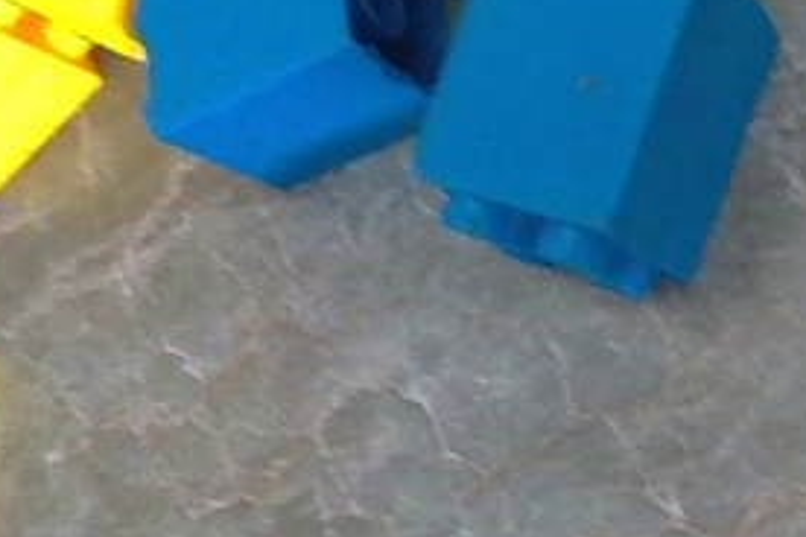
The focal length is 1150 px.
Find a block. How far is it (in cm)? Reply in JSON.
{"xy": [614, 48], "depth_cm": 14.2}
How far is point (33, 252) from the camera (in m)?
0.235
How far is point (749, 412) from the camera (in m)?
0.162
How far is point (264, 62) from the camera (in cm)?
16.8
